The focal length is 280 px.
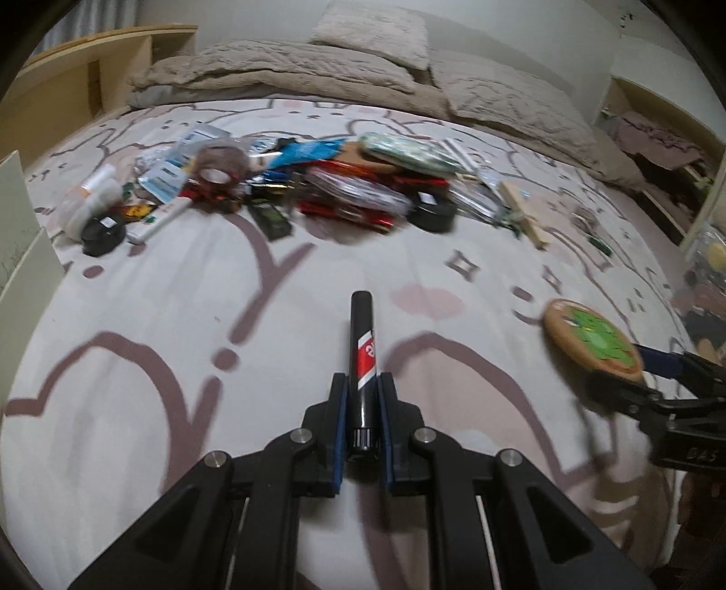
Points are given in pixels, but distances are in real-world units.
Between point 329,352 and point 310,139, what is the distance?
346 mm

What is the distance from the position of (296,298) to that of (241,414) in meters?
0.07

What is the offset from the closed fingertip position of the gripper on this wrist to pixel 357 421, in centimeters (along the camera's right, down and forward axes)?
(-0.1, 0.7, -3.0)

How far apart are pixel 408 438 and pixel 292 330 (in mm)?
88

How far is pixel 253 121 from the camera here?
0.39 m

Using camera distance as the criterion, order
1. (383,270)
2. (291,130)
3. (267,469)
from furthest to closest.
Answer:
(291,130) > (383,270) > (267,469)

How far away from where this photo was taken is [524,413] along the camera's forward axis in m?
0.13

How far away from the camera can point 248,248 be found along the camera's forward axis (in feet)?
0.60

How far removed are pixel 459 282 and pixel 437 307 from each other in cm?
3.4

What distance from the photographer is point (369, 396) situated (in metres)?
0.11

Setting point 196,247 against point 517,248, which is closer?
point 196,247

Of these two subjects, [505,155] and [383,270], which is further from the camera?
[505,155]

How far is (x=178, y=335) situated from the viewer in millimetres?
129

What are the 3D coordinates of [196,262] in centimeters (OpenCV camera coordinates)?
(-11.3, -3.4, 16.7)

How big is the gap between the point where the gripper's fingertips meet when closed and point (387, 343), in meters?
0.03

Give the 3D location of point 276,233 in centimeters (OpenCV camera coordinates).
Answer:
(-6.1, -5.7, 19.0)

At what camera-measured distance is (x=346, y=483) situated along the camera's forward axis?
98mm

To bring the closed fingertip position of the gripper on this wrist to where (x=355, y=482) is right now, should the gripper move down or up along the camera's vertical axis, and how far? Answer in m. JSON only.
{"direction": "down", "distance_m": 0.035}

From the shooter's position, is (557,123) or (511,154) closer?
(511,154)

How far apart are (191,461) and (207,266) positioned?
0.12m

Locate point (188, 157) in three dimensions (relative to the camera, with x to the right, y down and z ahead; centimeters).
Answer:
(-17.9, -16.0, 21.7)

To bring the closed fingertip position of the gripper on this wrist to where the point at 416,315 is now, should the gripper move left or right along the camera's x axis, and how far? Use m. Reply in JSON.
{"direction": "right", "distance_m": 0.033}

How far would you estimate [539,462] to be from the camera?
108 millimetres

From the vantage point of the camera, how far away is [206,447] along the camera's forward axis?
9.7 centimetres

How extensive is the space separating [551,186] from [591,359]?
48.7cm

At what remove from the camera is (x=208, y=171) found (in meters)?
0.20

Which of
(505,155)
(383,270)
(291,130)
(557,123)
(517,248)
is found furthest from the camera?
(557,123)
